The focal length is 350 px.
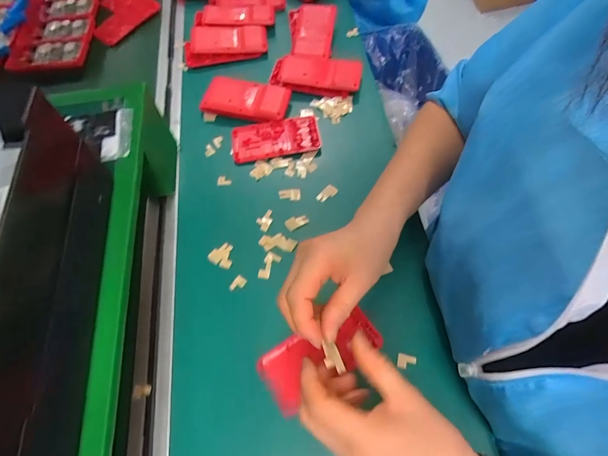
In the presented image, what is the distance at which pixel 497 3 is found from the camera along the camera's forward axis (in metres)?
1.677

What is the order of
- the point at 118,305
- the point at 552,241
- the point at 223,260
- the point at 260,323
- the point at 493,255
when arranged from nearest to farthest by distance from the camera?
the point at 552,241, the point at 493,255, the point at 118,305, the point at 223,260, the point at 260,323

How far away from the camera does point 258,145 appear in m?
0.499

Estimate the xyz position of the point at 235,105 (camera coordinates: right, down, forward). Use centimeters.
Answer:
(-9.9, -17.7, 51.0)

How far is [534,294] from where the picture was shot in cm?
23.0

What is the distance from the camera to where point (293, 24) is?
1.935ft

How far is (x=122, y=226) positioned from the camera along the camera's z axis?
1.200 ft

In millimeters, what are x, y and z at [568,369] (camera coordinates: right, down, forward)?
(147, 79, 196)

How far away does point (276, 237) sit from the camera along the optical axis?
42.8cm

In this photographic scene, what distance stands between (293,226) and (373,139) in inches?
19.09

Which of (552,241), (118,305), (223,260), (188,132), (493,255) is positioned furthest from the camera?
(188,132)

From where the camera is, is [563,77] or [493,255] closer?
[563,77]

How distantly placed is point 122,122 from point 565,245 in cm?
40.3

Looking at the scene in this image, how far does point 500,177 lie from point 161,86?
50.7 centimetres

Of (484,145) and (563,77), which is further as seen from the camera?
(484,145)

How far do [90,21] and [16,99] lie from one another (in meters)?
0.183

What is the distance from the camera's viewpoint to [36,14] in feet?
2.053

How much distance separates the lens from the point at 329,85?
20.68 inches

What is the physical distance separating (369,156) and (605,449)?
0.712m

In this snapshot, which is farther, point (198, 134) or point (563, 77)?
point (198, 134)

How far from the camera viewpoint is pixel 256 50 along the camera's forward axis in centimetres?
56.1

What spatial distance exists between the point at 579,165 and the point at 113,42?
0.707 metres

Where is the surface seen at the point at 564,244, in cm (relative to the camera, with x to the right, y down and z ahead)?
(16.2, 1.0, 21.9)
